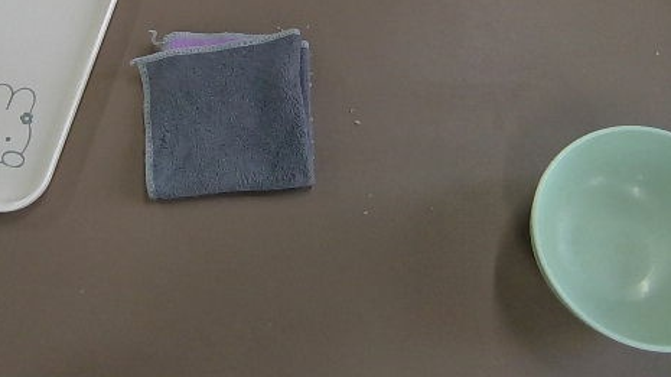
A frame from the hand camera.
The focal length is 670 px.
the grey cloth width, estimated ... 0.124 m
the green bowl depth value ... 0.444 m
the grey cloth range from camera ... 0.498 m
